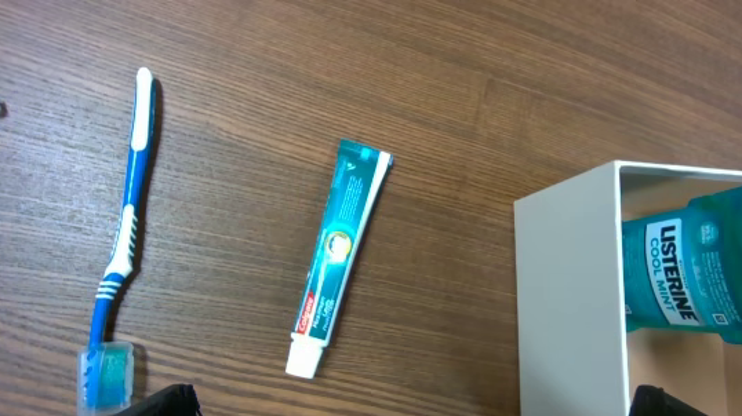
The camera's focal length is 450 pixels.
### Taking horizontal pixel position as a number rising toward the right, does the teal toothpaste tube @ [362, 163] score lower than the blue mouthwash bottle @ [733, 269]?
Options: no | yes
yes

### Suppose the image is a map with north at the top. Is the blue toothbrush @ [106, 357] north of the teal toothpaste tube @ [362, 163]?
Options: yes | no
no

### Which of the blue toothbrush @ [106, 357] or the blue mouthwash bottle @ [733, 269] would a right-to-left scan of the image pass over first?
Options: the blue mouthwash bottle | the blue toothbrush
the blue mouthwash bottle

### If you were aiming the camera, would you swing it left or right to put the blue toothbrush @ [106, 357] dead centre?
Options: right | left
left

